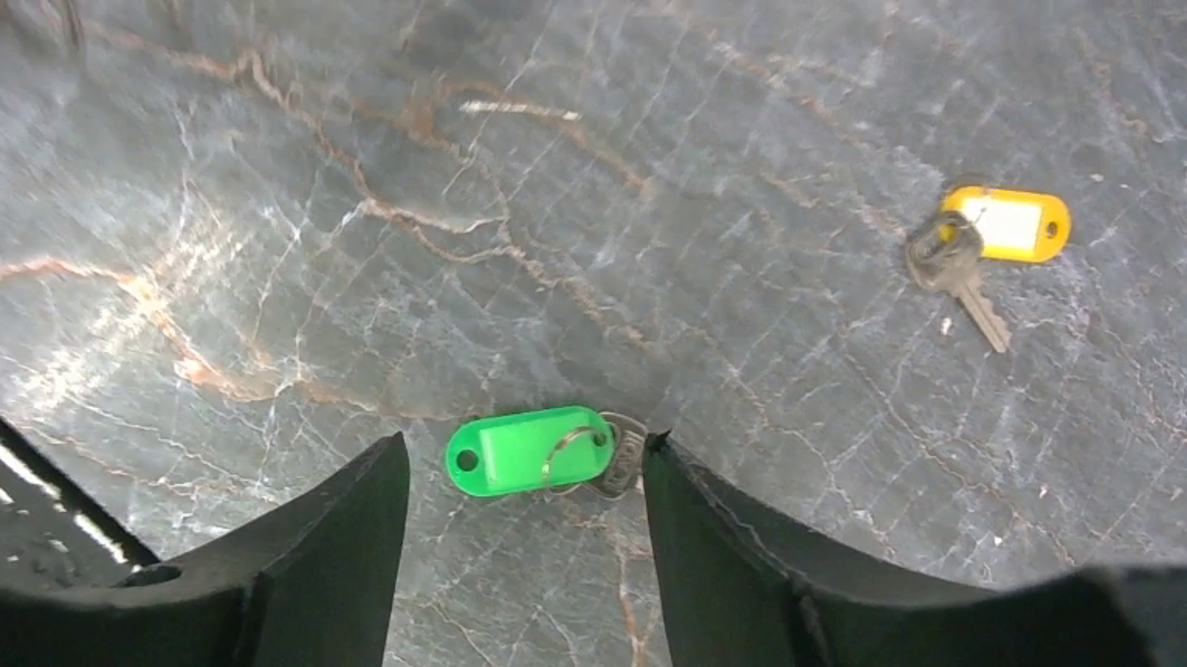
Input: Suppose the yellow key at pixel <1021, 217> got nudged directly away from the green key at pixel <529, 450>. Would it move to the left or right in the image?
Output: right
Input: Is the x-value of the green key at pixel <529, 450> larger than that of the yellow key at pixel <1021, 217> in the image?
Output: no
